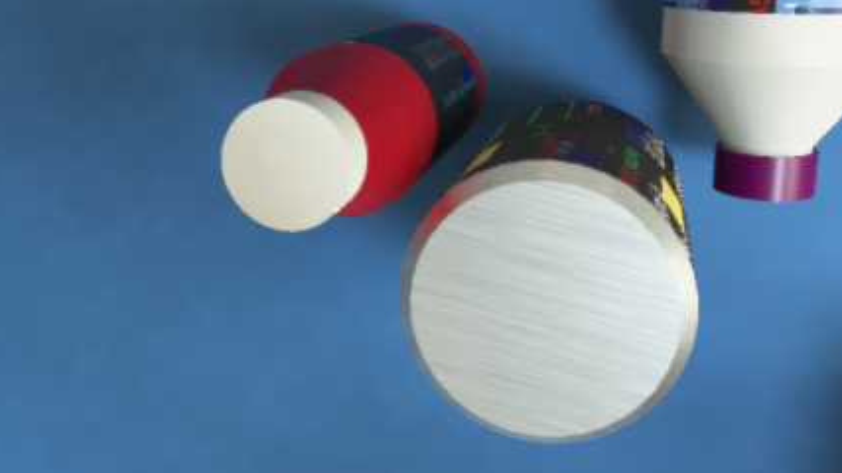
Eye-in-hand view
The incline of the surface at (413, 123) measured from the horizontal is 71°.
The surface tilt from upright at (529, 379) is 90°.
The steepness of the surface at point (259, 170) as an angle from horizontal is 0°.
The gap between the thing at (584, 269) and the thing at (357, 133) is 8mm.
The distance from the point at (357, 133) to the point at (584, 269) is 63mm.
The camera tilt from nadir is 21°.
